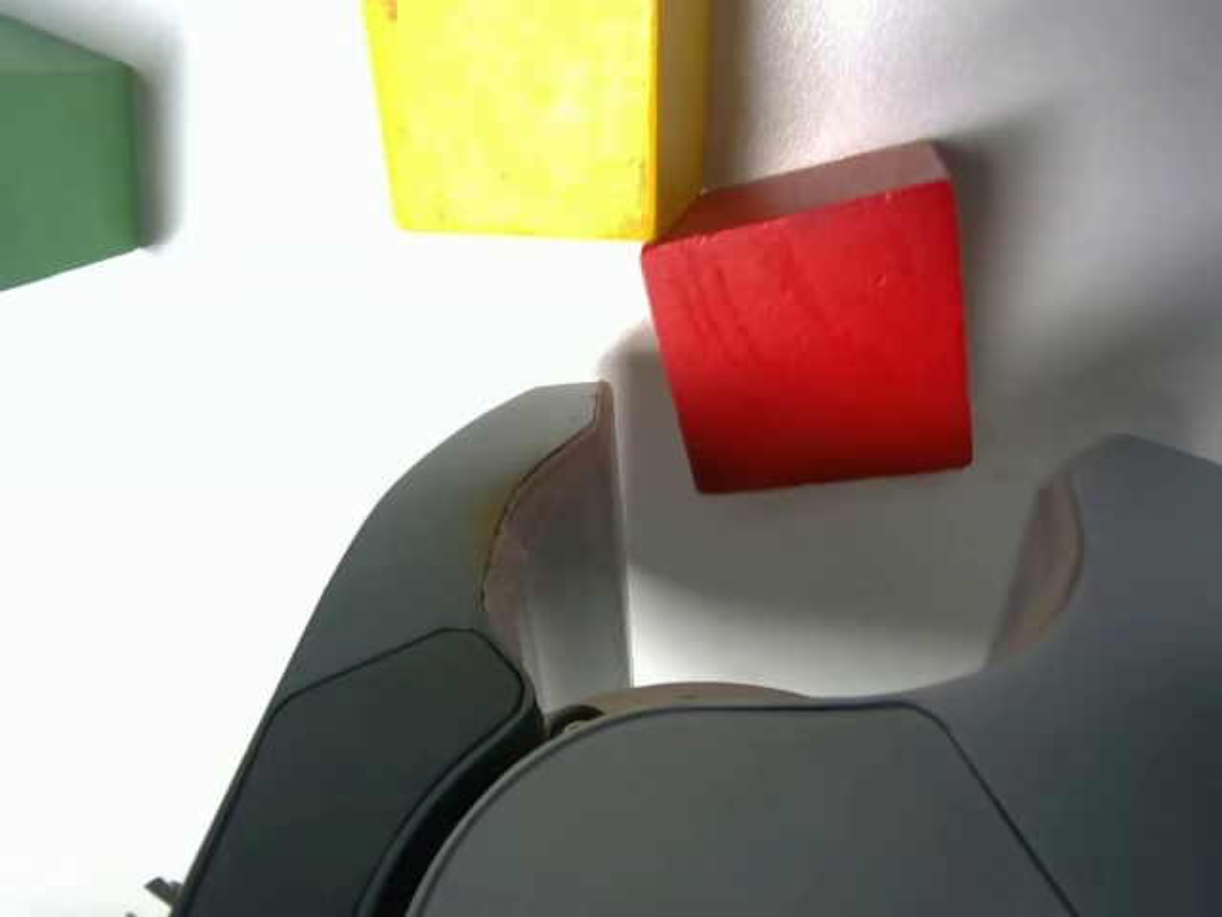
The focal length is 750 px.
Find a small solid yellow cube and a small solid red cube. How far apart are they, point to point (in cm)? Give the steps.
Small solid yellow cube: pixel (524, 113), depth ≈ 10.0 cm
Small solid red cube: pixel (812, 329), depth ≈ 10.3 cm
Difference across the image ≈ 4.9 cm
Depth difference = 10.3 - 10.0 = 0.3 cm
Straight-line distance = √(difference across the image² + depth difference²) = √(4.9² + 0.3²) = 4.9 cm
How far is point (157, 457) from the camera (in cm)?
20.8
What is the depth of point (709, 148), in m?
0.129
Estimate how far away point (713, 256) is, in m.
0.102
